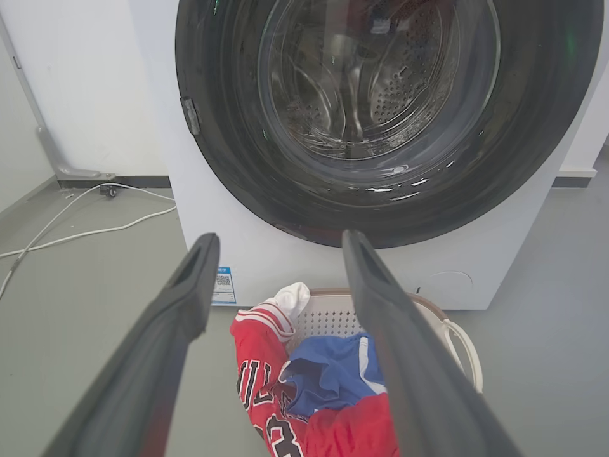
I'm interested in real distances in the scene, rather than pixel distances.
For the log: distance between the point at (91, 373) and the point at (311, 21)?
Just about 70.2 centimetres.

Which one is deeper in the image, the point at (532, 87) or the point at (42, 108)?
The point at (42, 108).

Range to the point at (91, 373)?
Around 56.2 centimetres.

